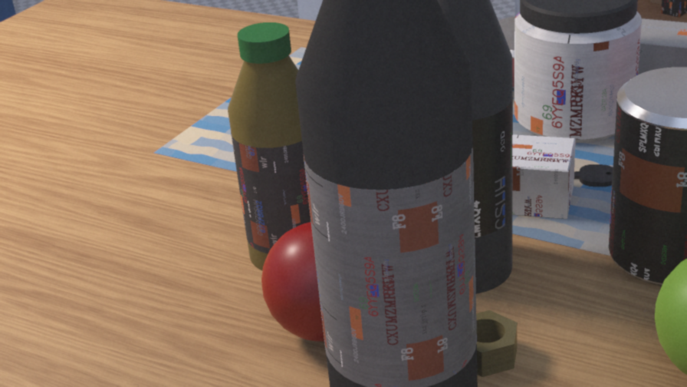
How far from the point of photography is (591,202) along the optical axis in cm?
70.4

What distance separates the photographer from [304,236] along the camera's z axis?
0.574 meters

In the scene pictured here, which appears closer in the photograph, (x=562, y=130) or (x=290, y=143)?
(x=290, y=143)

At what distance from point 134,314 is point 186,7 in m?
0.524

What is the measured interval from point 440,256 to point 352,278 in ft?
0.133

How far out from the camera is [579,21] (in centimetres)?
72.5

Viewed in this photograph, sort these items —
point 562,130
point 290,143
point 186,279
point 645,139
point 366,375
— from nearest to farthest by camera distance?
point 366,375, point 645,139, point 290,143, point 186,279, point 562,130

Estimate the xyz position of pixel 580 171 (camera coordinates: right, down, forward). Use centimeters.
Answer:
(16.4, -1.5, 73.2)

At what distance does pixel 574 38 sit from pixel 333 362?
33.0cm

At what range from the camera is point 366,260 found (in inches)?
18.30

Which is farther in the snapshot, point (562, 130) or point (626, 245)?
point (562, 130)

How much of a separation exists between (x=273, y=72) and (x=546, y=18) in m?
0.229

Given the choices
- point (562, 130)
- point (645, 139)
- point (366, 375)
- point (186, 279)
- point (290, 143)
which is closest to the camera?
point (366, 375)

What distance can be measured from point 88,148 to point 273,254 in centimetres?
30.7

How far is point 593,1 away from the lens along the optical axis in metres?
0.740

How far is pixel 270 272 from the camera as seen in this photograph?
0.575m

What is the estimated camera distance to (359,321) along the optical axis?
485 millimetres

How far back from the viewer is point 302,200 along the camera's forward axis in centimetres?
63.6

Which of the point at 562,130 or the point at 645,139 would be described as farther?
the point at 562,130

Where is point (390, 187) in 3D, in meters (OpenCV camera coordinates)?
(0.020, -0.002, 0.444)

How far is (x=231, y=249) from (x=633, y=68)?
12.41 inches

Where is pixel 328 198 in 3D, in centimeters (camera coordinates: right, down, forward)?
(-0.6, 0.2, 45.9)

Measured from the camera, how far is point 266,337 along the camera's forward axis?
1.993ft
